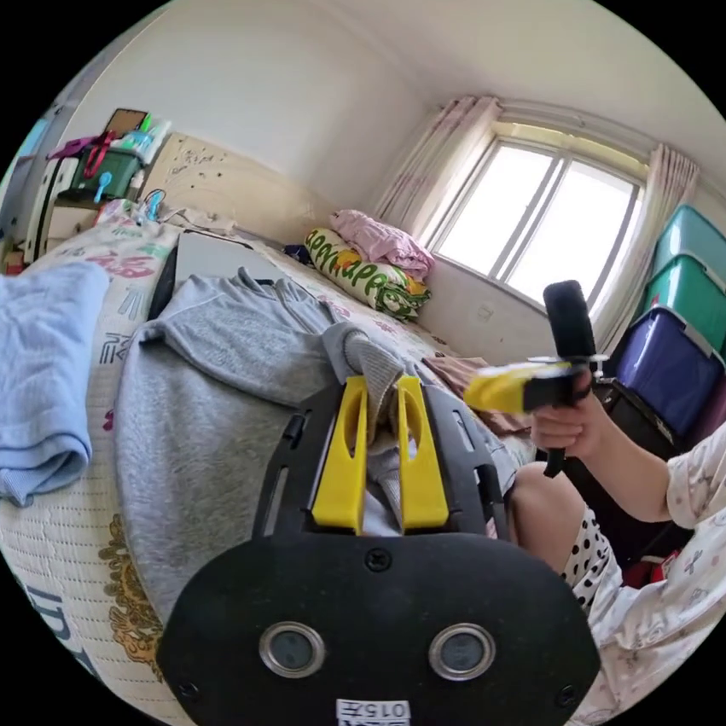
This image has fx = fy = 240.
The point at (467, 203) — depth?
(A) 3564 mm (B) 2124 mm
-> B
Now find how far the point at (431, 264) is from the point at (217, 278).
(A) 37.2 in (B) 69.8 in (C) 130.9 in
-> B
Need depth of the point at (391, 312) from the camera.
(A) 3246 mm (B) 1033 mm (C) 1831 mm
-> C
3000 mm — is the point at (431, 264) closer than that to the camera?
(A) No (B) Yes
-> B
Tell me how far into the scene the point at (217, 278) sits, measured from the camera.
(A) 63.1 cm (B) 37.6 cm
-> A
